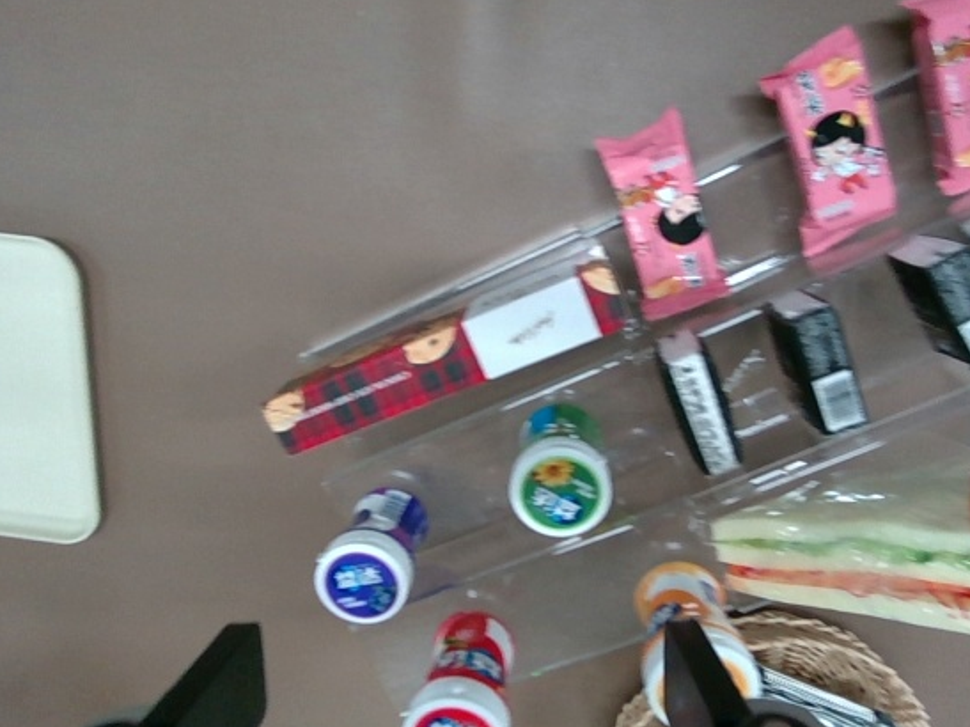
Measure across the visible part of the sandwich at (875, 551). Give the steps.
Real span ≈ 7.6 cm
Edge pixels: (864, 615), (890, 466)
Span in pixels = √((890 − 864)² + (615 − 466)²) = 151 px
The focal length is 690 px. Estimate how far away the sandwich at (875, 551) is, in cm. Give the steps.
Depth = focal length × real span ÷ span in pixels = 690 × 7.6 ÷ 151 = 34.7 cm
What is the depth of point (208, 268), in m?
0.53
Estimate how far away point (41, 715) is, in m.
0.67
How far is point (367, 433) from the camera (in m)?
0.54
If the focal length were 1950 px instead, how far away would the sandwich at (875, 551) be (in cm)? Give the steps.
Depth = focal length × real span ÷ span in pixels = 1950 × 7.6 ÷ 151 = 98.1 cm
